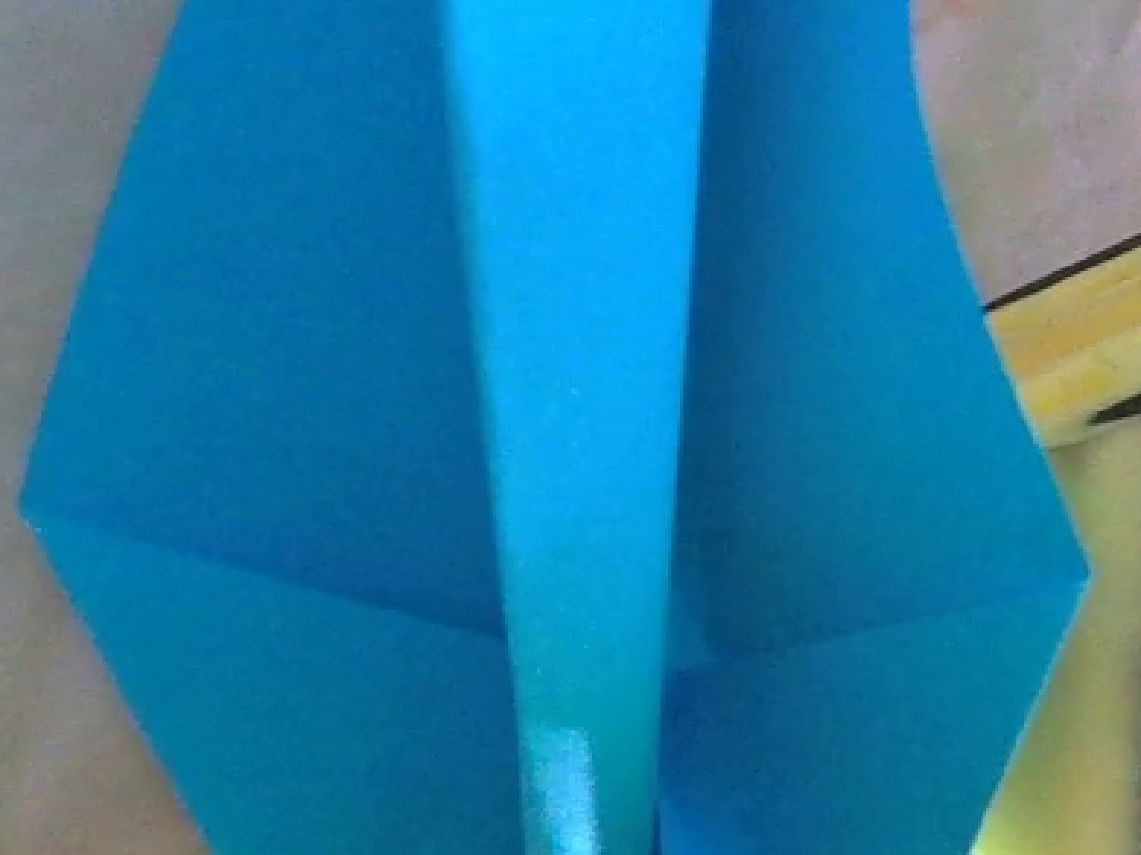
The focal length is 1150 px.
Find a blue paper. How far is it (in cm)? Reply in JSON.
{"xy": [544, 488], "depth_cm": 4.9}
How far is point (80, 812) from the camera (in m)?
0.08
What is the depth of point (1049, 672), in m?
0.07
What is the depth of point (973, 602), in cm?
6.8
